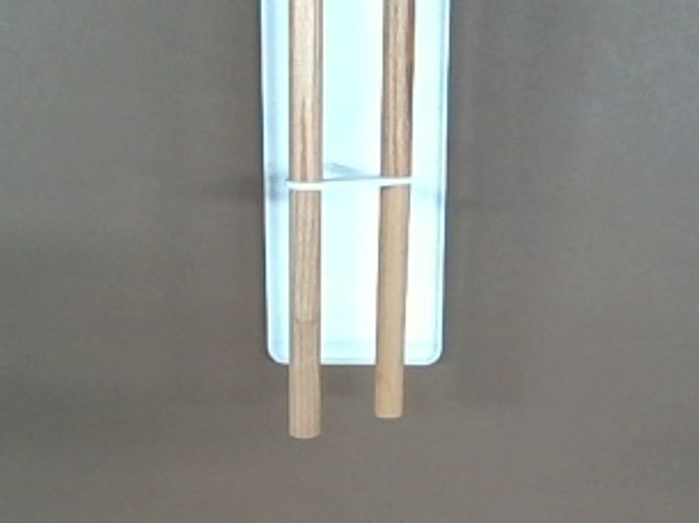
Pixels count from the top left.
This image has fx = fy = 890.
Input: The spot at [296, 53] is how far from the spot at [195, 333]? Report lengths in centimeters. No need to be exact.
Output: The 3D distance between the spot at [195, 333] and the spot at [296, 53] comes to 22 cm.
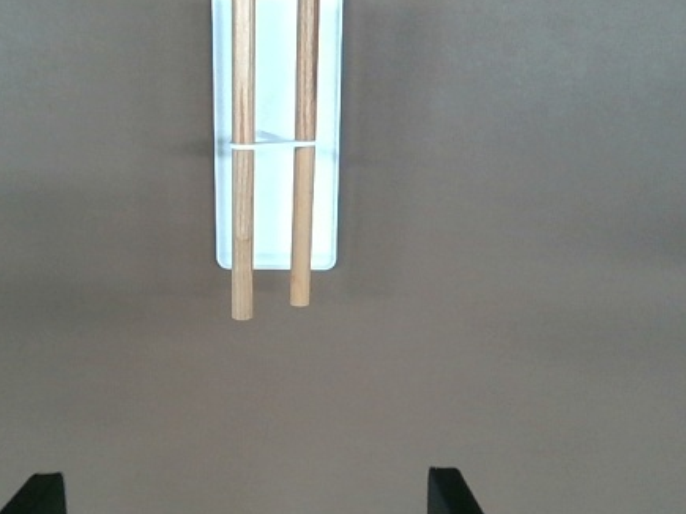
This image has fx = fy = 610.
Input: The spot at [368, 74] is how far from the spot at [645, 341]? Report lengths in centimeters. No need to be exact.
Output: The 3D distance between the spot at [645, 341] and the spot at [368, 74] comes to 36 cm.
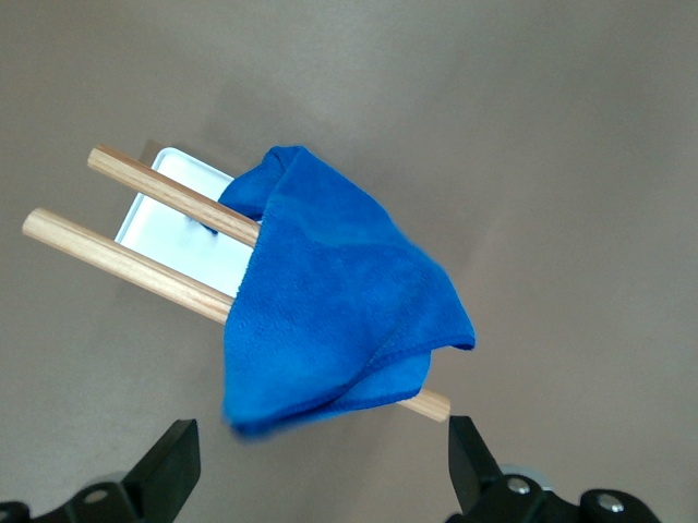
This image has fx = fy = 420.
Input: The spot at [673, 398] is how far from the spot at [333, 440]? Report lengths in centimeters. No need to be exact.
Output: The 3D distance between the spot at [333, 440] and the spot at [673, 398] comes to 35 cm.
